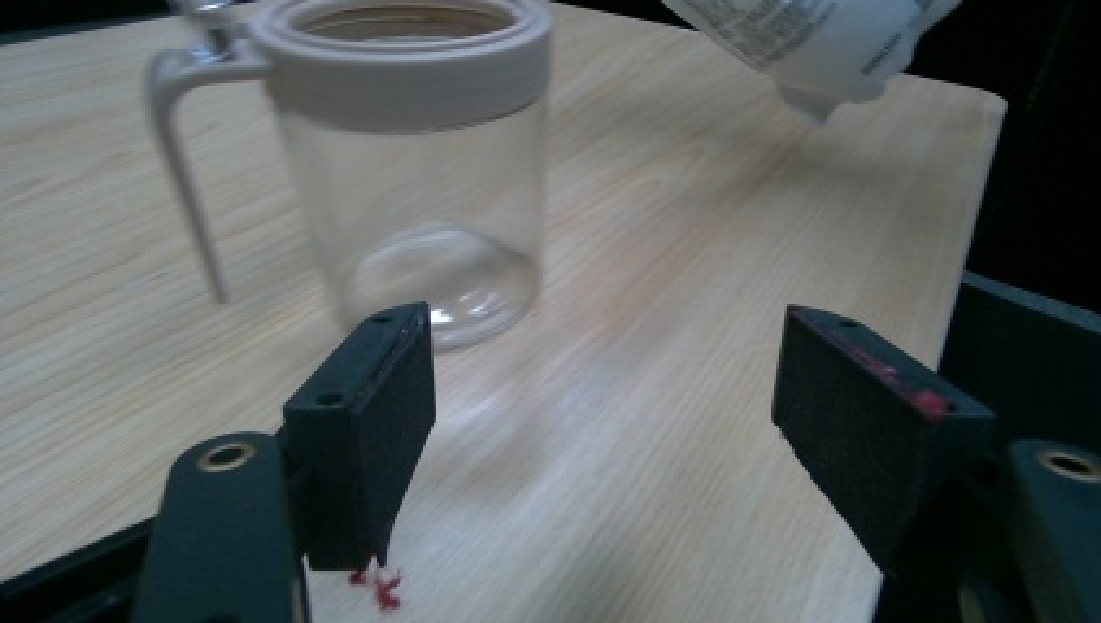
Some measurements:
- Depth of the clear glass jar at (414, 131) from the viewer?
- 137 mm.
